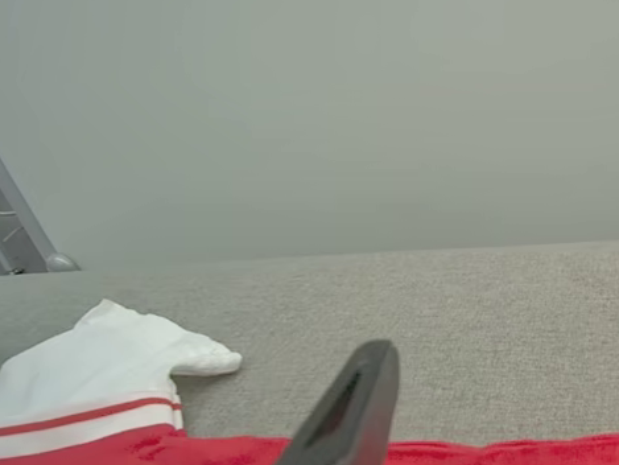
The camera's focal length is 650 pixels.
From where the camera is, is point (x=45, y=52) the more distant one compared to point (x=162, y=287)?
yes

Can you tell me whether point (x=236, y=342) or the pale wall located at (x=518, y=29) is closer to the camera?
point (x=236, y=342)

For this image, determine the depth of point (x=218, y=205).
70.8 cm

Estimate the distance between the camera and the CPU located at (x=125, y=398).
I can't spot any CPU.

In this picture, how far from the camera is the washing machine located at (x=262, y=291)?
I don't see any washing machine in this image.

